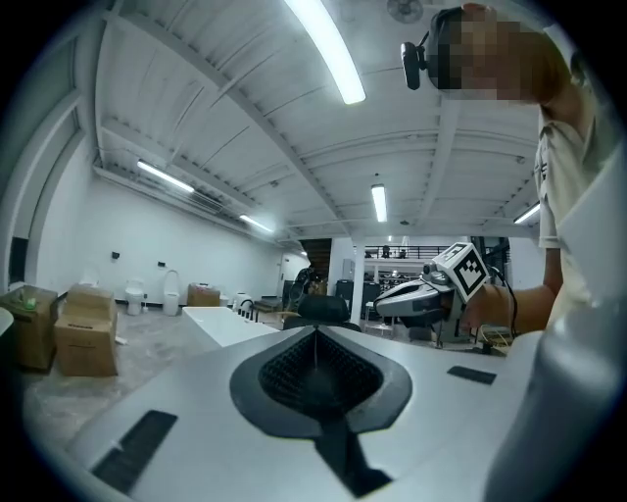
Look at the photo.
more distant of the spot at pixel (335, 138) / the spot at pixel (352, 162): the spot at pixel (352, 162)
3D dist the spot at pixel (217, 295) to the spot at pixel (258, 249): 2.5m
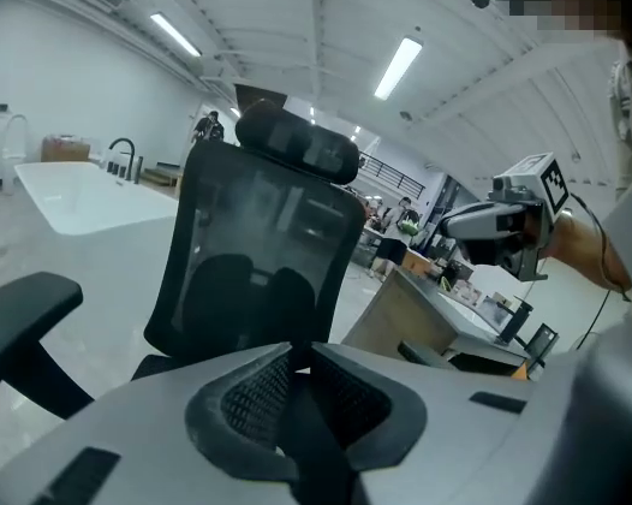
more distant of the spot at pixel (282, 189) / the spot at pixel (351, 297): the spot at pixel (351, 297)
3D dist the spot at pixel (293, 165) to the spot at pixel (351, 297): 2.0m
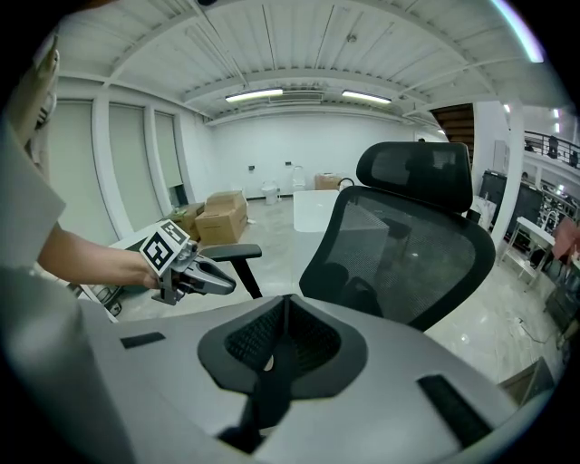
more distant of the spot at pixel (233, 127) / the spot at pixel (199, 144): the spot at pixel (233, 127)
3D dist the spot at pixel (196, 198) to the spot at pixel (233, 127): 2.4m
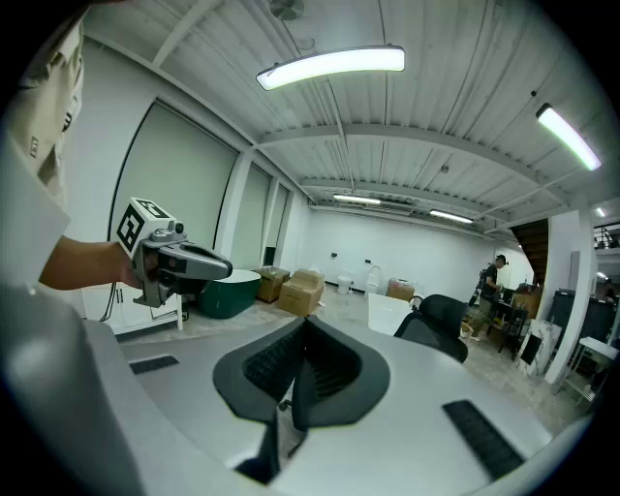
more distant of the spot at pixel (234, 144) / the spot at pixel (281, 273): the spot at pixel (281, 273)
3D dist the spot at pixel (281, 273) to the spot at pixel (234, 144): 2.5m
